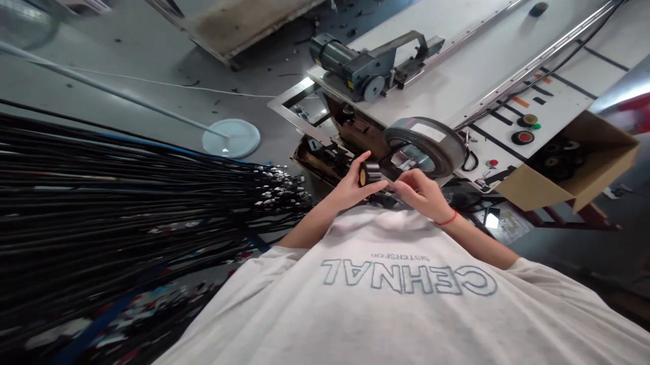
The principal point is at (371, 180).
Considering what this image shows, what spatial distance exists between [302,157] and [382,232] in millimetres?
845

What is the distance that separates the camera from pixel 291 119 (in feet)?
1.840

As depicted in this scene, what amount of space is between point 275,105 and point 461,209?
5.003ft

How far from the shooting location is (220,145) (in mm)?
1523

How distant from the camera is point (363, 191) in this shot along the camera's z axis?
0.856 feet

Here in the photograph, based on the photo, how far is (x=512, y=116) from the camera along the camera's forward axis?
539mm

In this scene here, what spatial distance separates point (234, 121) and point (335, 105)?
1.230 metres

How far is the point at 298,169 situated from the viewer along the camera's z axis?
1373 millimetres

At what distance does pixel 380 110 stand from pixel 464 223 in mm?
493

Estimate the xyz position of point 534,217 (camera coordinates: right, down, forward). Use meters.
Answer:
(1.069, 0.320, 1.054)

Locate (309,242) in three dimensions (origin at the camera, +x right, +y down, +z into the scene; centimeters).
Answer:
(-10.9, 14.6, 28.5)

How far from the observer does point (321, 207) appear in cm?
27.8

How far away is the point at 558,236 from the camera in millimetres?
1565

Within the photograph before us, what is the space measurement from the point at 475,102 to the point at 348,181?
1.865 feet

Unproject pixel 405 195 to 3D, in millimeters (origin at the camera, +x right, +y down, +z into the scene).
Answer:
(55, 31, 259)

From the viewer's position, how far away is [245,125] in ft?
4.632

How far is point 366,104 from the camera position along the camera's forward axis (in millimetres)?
531
